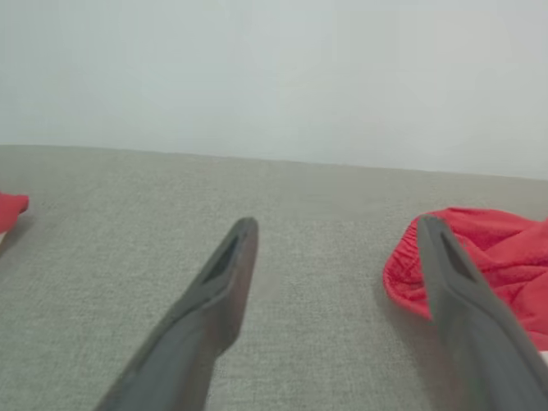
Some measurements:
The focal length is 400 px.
the surface at (434, 378) to the surface at (126, 401) dist - 7.7 in
the surface at (418, 347) or the surface at (126, 401) farther away - the surface at (418, 347)
est. distance the surface at (199, 163) to the surface at (263, 349) - 9.7 in
further back: the surface at (157, 278) or the surface at (263, 349) - the surface at (157, 278)
greater camera distance (the surface at (199, 163), the surface at (434, 378)) - the surface at (199, 163)
